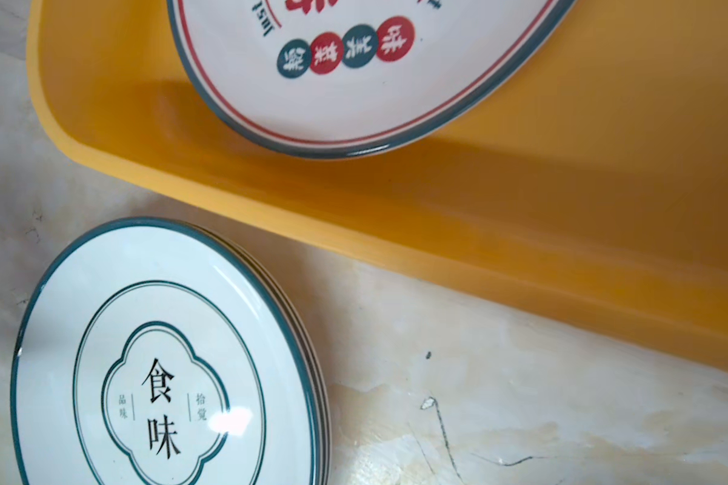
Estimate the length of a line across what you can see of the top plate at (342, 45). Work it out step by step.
Real span ≈ 15.8 cm
Opposite edges: (178, 49), (535, 49)
Span in the image = 535 - 178 = 357 px
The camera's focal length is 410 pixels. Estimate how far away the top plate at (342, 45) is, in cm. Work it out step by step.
Distance from the camera = focal length · real span / span in the image = 410 · 15.8 / 357 = 18.1 cm
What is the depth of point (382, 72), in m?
0.18
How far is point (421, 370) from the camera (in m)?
0.19
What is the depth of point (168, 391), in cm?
22.7
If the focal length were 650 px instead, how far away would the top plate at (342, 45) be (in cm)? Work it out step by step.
Distance from the camera = focal length · real span / span in the image = 650 · 15.8 / 357 = 28.8 cm
